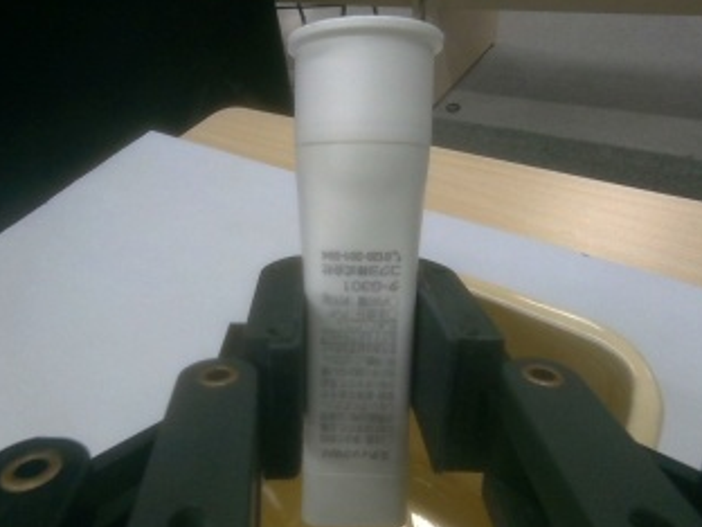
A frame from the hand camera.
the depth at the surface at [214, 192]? 37.5 centimeters
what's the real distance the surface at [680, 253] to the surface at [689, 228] 2.5 centimeters
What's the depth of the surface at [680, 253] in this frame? 30.1 centimeters
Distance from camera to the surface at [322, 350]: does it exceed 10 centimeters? no
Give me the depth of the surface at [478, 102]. 175.4 centimeters
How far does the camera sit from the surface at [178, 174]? 40.0 centimeters
